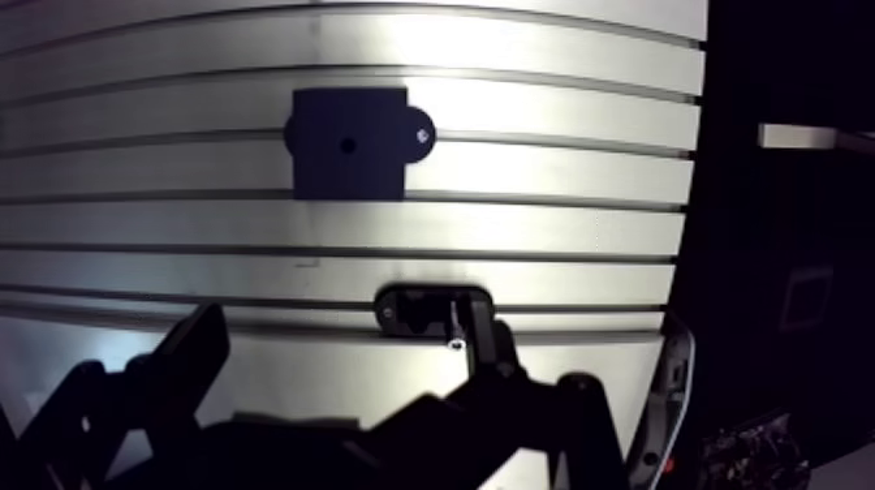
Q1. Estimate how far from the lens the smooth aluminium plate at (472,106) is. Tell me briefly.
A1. Estimated at 38 centimeters.

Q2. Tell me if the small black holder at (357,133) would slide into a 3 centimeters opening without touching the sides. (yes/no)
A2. No.

